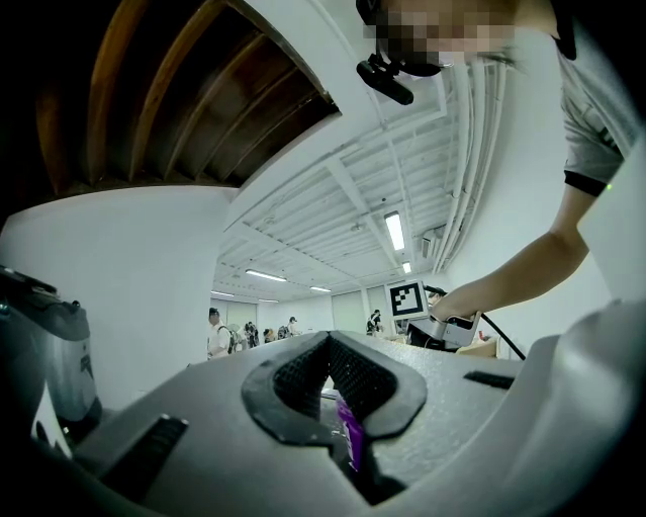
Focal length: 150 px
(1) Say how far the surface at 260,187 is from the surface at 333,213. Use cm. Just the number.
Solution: 117
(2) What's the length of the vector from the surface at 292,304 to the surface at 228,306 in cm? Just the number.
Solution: 221
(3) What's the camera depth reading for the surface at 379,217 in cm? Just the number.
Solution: 224
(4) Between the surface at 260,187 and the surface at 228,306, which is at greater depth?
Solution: surface at 228,306
